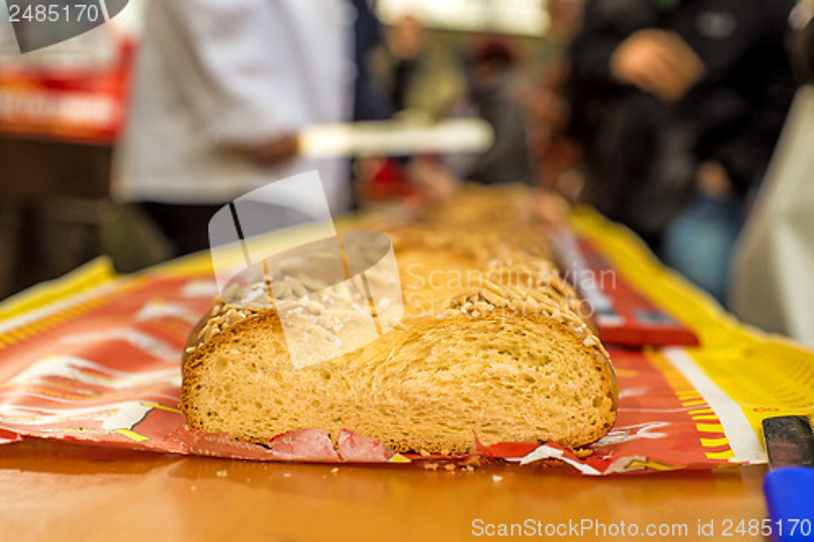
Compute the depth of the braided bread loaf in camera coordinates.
39.0 cm
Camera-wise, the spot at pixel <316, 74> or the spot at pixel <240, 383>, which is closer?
the spot at pixel <240, 383>
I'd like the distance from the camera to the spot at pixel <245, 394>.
39.2 cm
